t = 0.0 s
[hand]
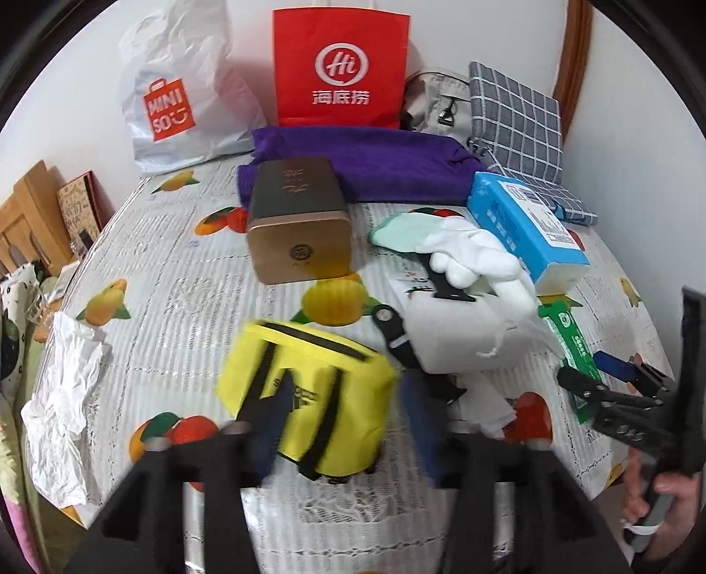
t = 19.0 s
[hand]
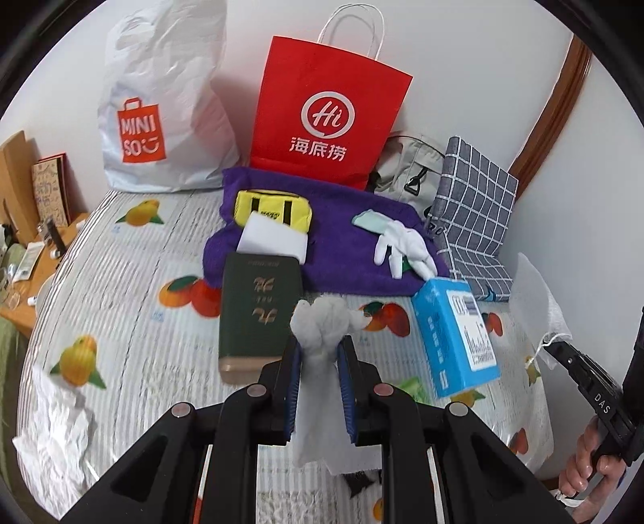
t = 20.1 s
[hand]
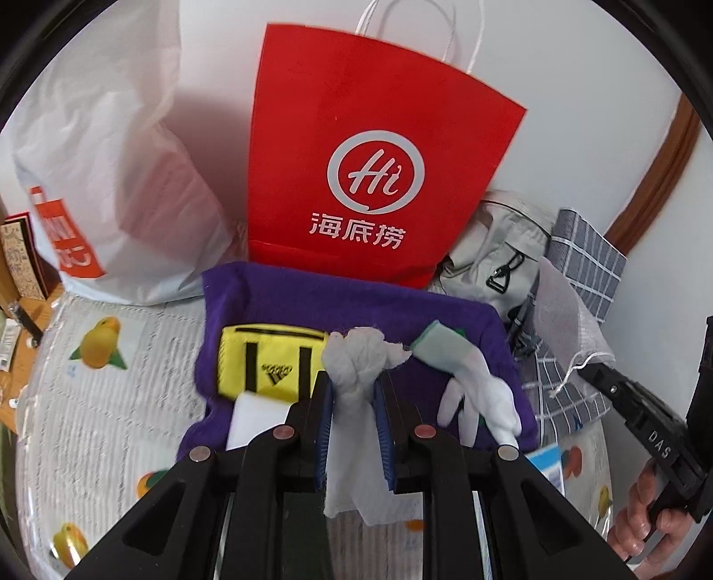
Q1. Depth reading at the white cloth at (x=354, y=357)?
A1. The white cloth at (x=354, y=357) sits about 0.121 m away.

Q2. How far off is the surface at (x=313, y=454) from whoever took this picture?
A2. Roughly 0.069 m from the viewpoint.

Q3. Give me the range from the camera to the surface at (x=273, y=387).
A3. Maybe 0.224 m.

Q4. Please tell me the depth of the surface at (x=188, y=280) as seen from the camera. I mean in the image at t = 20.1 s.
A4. Close to 0.241 m.

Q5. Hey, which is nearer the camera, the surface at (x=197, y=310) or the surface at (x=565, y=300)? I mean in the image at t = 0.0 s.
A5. The surface at (x=197, y=310) is nearer the lens.

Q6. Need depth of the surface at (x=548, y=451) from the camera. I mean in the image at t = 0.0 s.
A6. Roughly 0.057 m.

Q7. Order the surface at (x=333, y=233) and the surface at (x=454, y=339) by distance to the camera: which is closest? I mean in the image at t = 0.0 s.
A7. The surface at (x=454, y=339) is the nearer one.

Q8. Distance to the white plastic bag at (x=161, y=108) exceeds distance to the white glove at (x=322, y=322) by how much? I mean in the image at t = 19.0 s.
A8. Something like 0.093 m.

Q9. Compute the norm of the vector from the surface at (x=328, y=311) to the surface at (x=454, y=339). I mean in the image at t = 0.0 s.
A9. Roughly 0.104 m.

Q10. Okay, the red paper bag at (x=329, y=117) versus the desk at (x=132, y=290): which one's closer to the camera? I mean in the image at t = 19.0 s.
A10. The desk.

